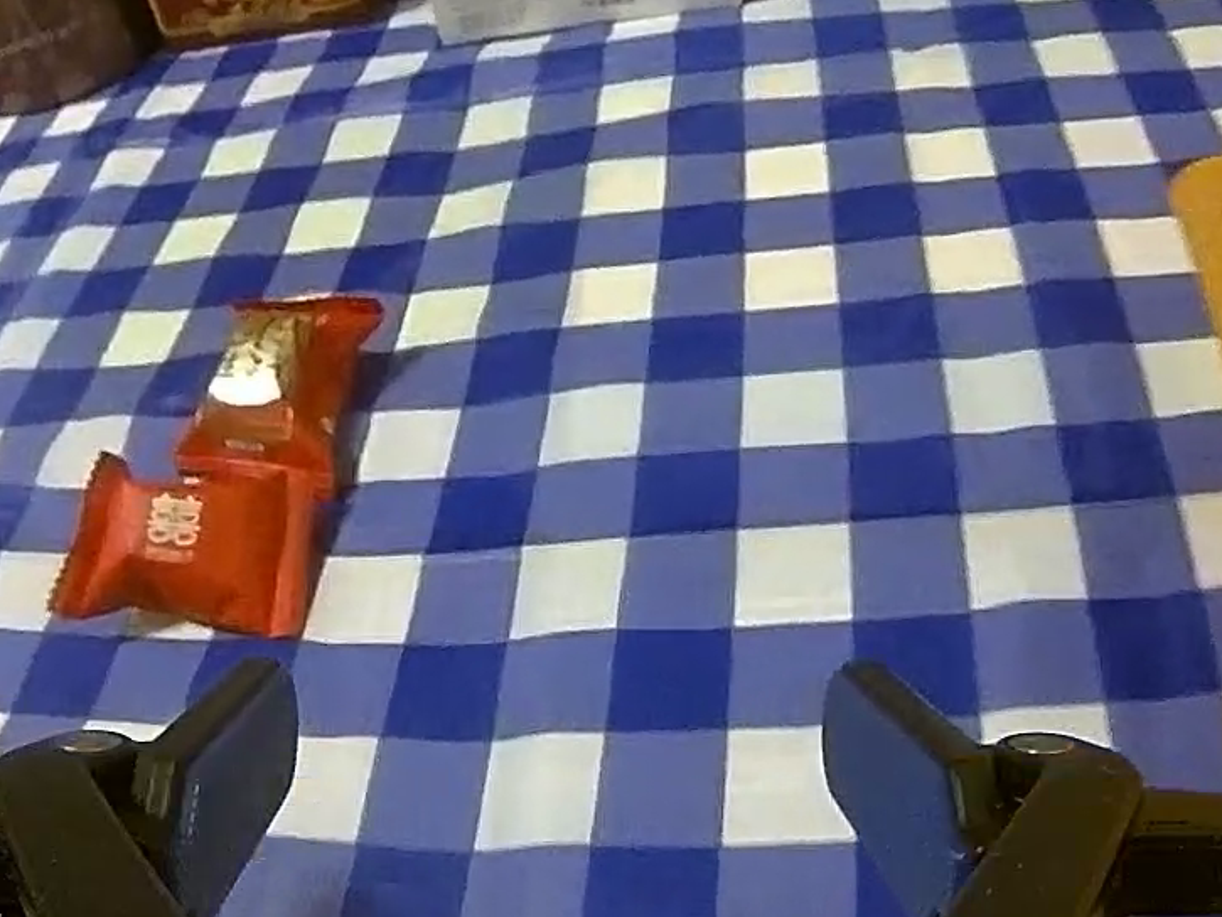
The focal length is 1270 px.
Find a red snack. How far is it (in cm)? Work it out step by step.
Location: (277, 390)
Endpoints: (215, 368), (344, 403)
Size in the image = sqrt((344 - 215)^2 + (403 - 368)^2) = 134 px
Actual size: about 3.9 cm
Depth = focal length * actual size / size in the image = 1270 * 3.9 / 134 = 37.0 cm
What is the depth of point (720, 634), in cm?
28.5
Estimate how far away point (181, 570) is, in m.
0.311
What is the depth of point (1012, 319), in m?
0.335
